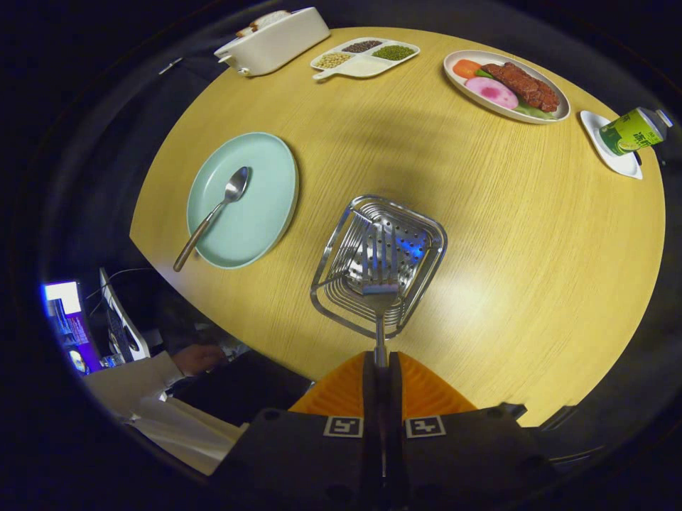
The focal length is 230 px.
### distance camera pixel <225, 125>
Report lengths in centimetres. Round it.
33 centimetres

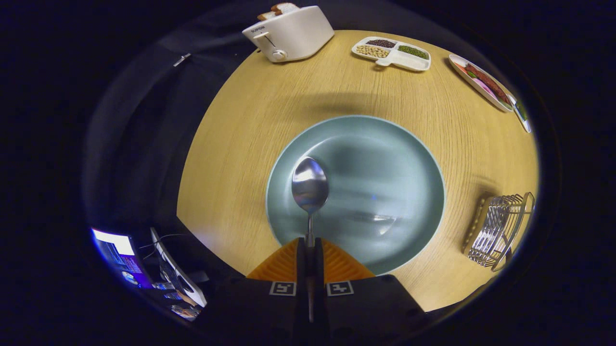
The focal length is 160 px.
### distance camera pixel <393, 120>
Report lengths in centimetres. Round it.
18 centimetres

